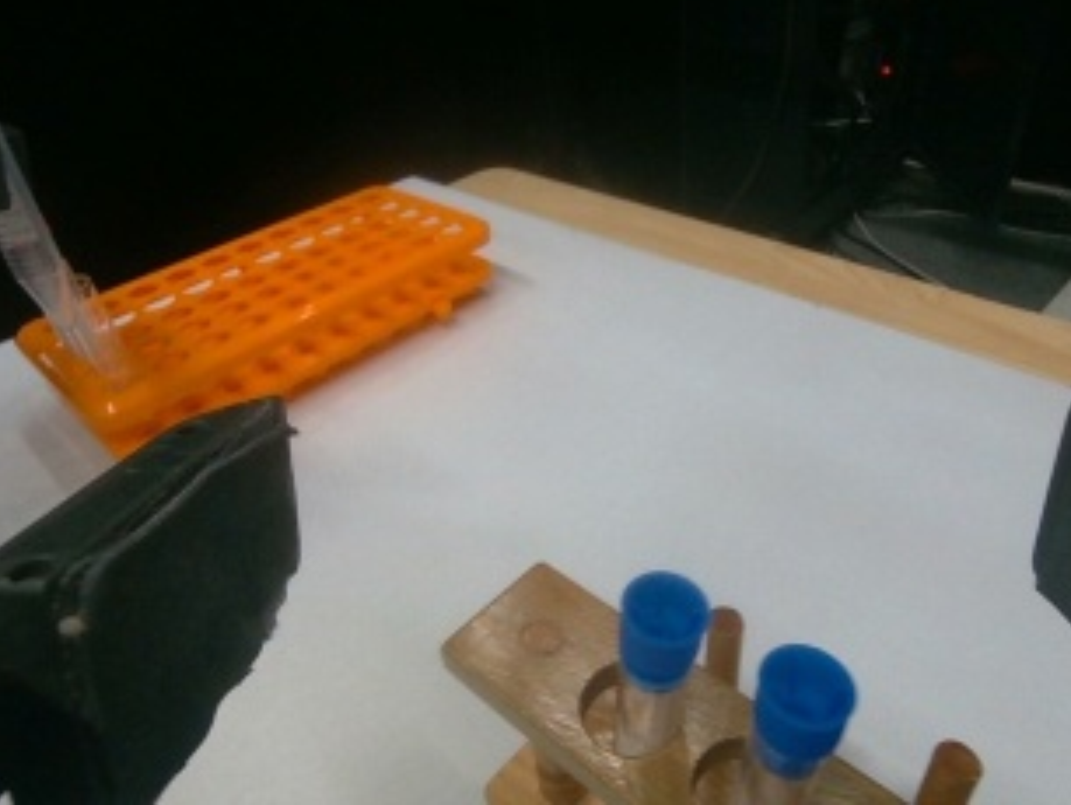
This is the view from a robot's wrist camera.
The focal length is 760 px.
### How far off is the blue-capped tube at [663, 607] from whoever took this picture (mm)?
138 mm

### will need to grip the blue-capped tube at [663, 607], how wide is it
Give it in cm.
1.3 cm

